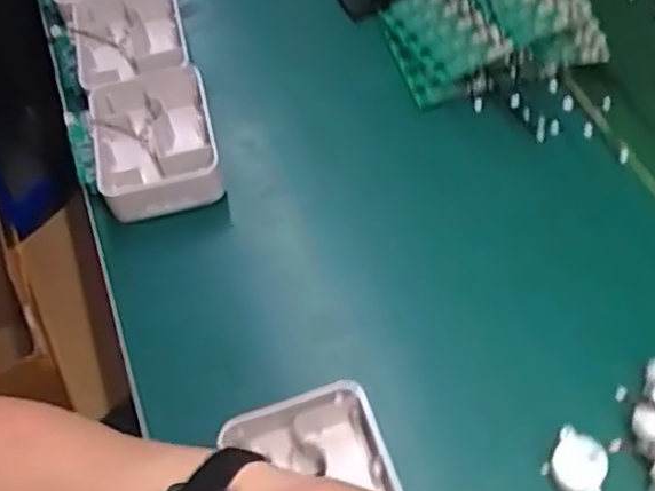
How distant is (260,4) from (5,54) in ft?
1.59

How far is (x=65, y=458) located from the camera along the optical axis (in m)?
0.37

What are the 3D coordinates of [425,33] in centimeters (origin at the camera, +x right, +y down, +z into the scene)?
(9.1, -19.6, 72.4)

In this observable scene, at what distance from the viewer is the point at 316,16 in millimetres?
785

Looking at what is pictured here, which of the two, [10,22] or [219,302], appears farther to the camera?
[10,22]

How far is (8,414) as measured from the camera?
40.3cm

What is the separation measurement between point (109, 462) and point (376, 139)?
44.7cm

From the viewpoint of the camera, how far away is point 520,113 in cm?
67.6

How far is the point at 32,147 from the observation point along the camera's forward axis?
4.937 ft

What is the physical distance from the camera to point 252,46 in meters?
0.81

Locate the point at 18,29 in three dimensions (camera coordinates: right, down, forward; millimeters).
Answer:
(-430, -301, 1096)

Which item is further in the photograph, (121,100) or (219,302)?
(219,302)

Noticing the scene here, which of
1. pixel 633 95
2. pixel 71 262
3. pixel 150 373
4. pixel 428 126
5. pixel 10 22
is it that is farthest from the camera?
pixel 71 262

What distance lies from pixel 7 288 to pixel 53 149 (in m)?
0.39

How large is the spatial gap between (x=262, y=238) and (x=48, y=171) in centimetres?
91.9

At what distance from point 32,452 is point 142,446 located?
5.3 centimetres

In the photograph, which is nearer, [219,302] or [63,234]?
[219,302]

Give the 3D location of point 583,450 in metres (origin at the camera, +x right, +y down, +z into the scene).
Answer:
(0.160, 0.128, 0.481)

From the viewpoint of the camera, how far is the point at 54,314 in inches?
49.40

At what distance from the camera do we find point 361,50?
0.75m

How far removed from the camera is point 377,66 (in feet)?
2.43

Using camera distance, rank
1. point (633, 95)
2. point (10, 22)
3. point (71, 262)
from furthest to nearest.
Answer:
1. point (71, 262)
2. point (10, 22)
3. point (633, 95)

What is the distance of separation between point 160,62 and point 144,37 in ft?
0.30
